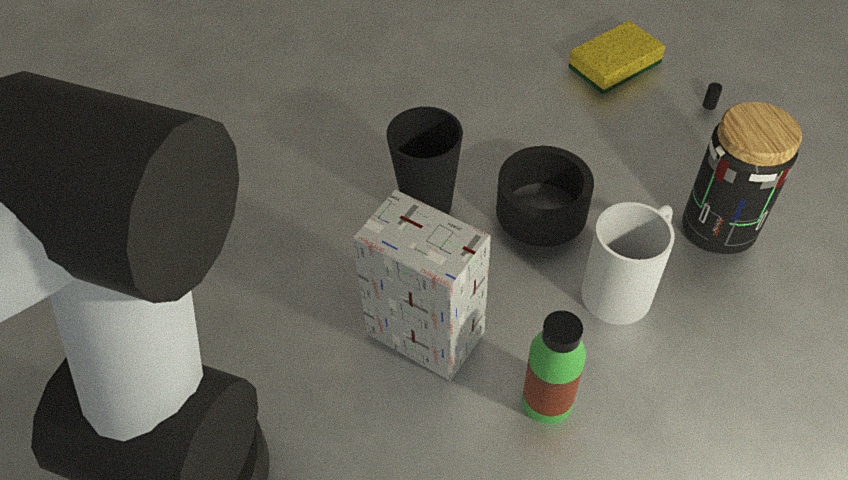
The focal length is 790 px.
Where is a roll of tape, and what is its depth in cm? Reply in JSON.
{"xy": [550, 173], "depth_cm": 83.0}
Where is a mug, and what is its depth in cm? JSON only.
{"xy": [620, 277], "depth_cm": 67.9}
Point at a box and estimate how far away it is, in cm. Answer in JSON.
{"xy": [423, 282], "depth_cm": 60.4}
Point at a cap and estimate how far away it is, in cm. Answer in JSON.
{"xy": [712, 96], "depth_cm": 89.1}
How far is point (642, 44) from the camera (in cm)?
94.0
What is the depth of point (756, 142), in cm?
67.8
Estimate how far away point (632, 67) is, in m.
0.925
